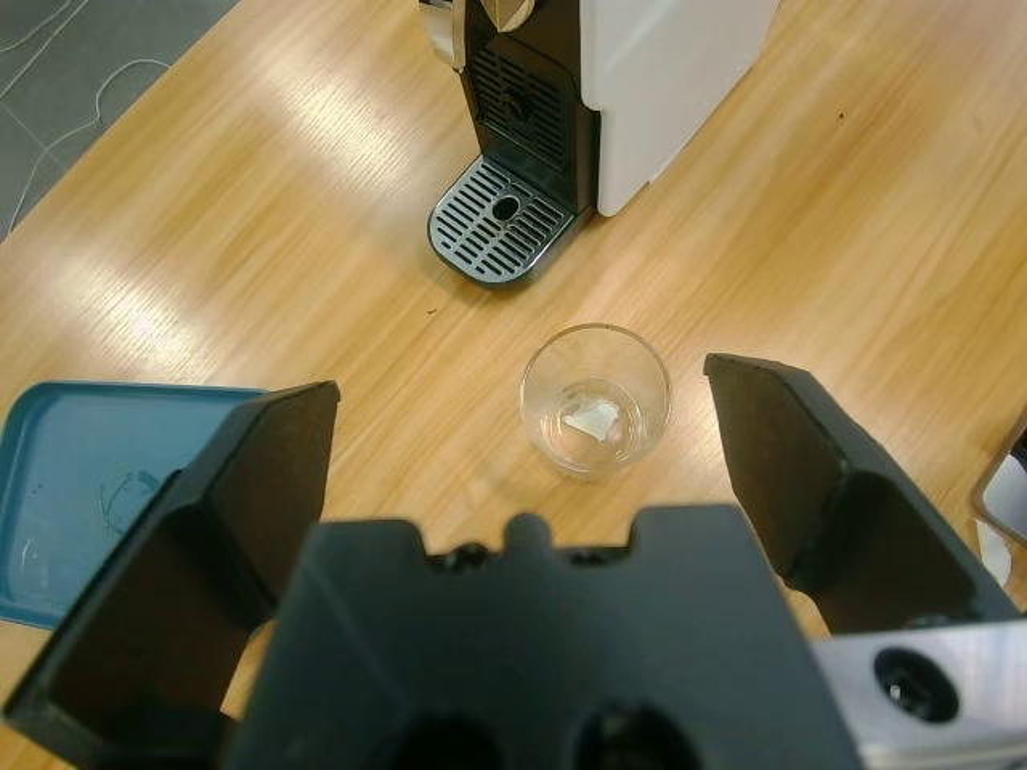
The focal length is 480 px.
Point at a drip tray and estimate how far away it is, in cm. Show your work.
Pixel: (493, 225)
Endpoints: (465, 275), (525, 181)
Span in the image = √((525 − 465)² + (275 − 181)²) = 112 px
Real span ≈ 7.5 cm
Distance = focal length × real span / span in the image = 480 × 7.5 / 112 = 32.1 cm
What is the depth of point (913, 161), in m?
0.315
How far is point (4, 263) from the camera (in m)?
0.392
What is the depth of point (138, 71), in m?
1.499
